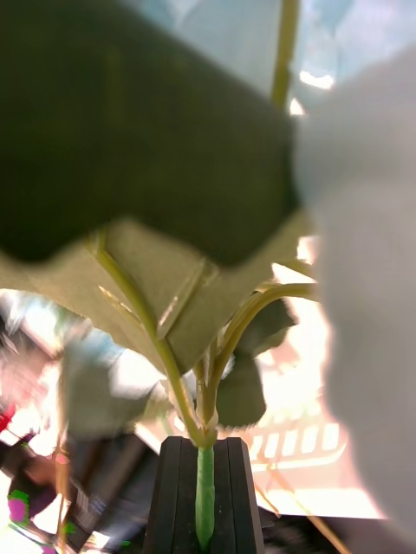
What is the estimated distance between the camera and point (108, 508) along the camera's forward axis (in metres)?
0.66

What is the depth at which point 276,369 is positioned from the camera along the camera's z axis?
39.1 cm

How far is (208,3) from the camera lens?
0.794ft

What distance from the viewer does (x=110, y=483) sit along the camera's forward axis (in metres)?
0.66

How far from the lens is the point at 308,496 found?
19.94 inches

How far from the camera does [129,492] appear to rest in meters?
0.67

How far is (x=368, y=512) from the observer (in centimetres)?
45.5

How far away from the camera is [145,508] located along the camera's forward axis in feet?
2.26

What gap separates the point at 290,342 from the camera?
360 mm
